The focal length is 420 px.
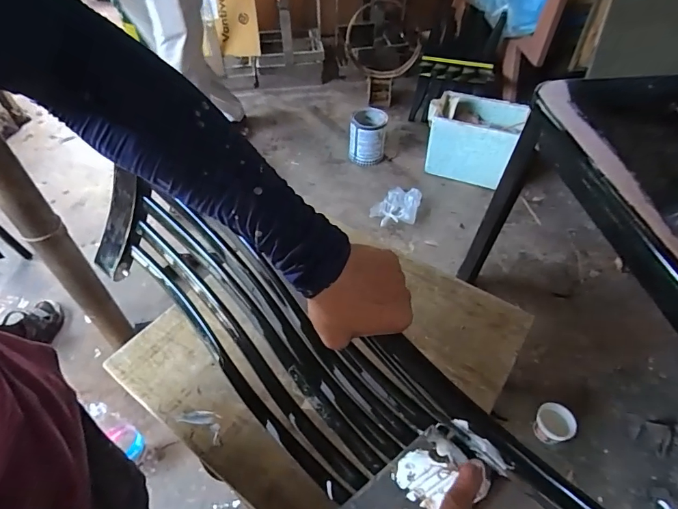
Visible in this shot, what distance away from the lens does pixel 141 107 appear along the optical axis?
29.9 cm

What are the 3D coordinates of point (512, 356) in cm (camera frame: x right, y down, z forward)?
(30.9, 18.2, 74.1)

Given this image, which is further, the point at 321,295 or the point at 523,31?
the point at 523,31

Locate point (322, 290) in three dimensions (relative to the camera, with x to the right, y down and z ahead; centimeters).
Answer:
(-1.4, 2.9, 33.9)

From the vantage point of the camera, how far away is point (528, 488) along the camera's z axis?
369mm

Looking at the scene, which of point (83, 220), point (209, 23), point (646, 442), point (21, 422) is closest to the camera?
point (21, 422)

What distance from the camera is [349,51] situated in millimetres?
2290

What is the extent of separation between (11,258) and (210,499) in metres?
1.188

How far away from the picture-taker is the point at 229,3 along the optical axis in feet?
7.049

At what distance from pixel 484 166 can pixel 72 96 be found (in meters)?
1.626

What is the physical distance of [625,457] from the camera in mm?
1098

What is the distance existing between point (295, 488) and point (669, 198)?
769 mm

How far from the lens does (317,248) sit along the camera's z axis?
33.2 centimetres

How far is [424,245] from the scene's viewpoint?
156.9 cm

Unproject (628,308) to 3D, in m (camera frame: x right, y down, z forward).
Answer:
(0.954, 0.177, 1.370)

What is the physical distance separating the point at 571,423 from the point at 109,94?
1226 mm

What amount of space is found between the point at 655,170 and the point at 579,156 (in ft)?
0.426

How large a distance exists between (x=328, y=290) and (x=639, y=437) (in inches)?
48.44

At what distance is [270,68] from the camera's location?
230.0 centimetres

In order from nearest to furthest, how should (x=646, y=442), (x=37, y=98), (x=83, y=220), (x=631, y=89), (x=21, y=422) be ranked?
(x=37, y=98) < (x=21, y=422) < (x=631, y=89) < (x=646, y=442) < (x=83, y=220)

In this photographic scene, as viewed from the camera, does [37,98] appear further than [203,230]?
No

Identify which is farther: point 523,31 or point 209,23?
point 209,23

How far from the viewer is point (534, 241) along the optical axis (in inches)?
62.72
